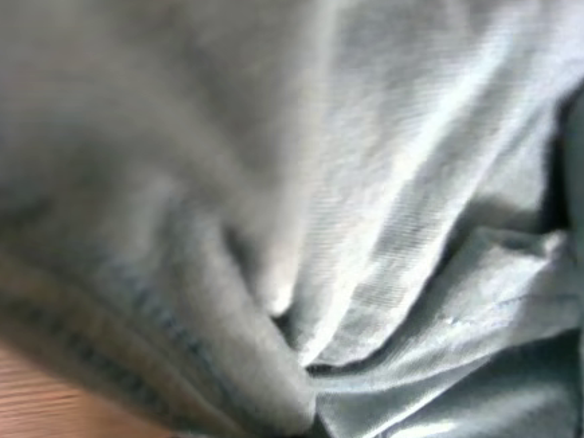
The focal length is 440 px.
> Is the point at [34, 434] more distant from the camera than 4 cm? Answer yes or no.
yes
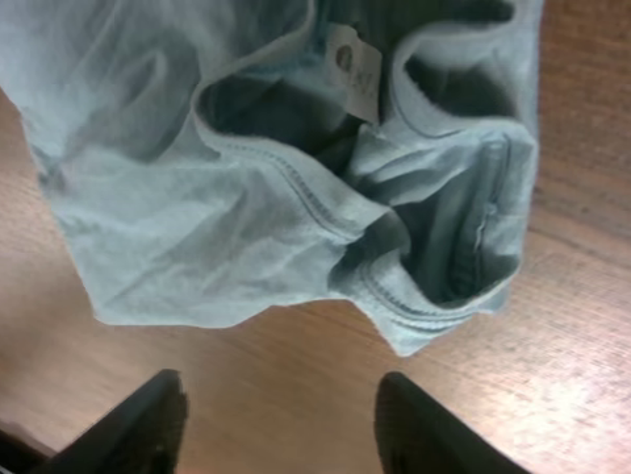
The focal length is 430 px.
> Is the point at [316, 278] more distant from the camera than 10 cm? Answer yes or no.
yes
